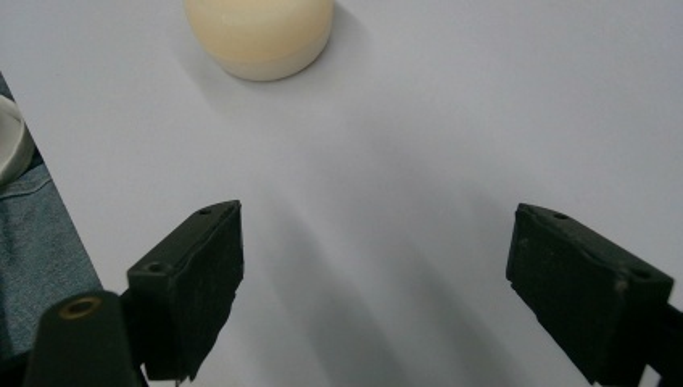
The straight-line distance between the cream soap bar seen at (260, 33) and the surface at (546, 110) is 13 centimeters.
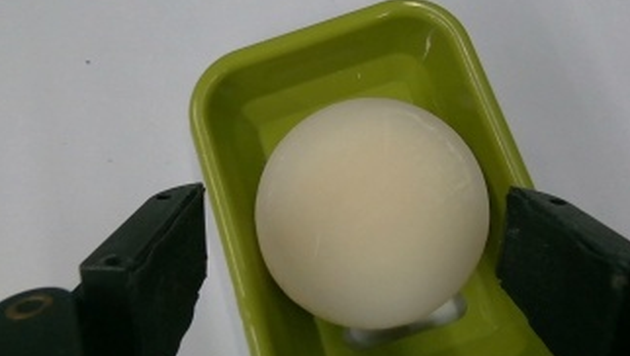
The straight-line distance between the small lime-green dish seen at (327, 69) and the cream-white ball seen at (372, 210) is 6 centimeters.
